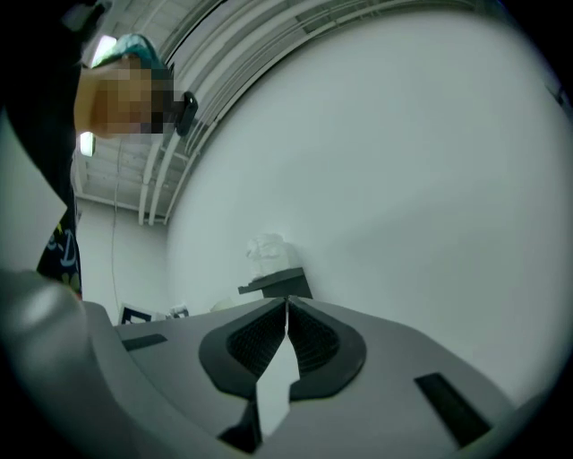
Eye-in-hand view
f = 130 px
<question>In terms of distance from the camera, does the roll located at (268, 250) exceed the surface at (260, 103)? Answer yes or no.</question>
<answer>no</answer>
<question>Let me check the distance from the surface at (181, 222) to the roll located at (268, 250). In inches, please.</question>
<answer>57.7</answer>
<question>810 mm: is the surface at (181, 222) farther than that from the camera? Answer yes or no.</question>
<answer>yes</answer>
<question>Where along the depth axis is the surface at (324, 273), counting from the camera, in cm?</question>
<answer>31.1</answer>
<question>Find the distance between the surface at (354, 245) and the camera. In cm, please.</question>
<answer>28.3</answer>
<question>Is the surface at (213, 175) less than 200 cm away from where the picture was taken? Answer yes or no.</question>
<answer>yes</answer>
